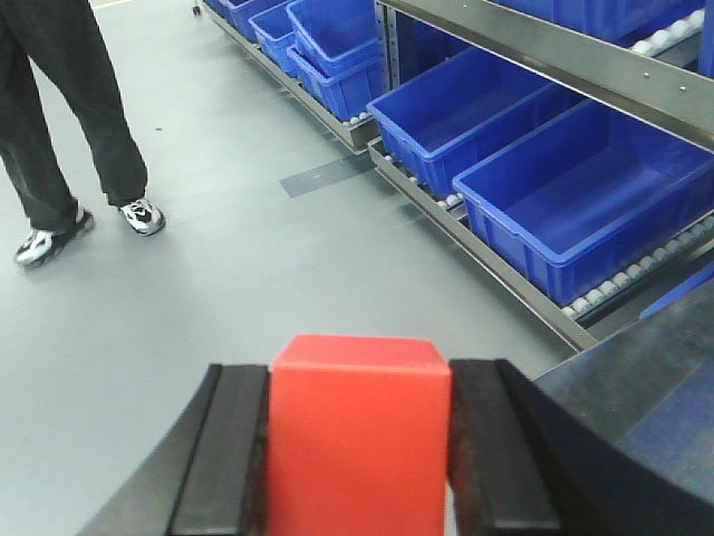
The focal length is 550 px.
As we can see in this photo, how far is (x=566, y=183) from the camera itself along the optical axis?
1.301 m

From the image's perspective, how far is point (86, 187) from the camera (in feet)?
6.769

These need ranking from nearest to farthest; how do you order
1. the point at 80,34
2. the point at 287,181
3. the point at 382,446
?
the point at 382,446, the point at 80,34, the point at 287,181

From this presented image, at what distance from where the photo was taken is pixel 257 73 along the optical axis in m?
2.730

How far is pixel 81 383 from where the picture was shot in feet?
4.503

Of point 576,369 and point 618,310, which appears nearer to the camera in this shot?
point 576,369

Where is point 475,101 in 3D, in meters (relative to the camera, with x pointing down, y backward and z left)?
(-0.438, -1.637, -0.360)

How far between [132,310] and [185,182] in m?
0.637

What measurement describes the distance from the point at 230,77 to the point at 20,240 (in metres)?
1.287

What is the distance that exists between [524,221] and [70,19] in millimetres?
1235

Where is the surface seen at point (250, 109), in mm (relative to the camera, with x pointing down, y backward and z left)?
(-609, -2425, 449)

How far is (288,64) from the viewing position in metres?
2.059

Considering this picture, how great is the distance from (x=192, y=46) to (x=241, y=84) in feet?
2.234

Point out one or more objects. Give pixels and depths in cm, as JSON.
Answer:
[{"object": "red block", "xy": [359, 447], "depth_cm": 9.9}]

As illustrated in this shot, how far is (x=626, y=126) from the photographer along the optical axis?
127.2cm

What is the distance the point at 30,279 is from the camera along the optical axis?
1.694 meters

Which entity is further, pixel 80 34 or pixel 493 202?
pixel 80 34

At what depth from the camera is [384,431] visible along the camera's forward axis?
99mm
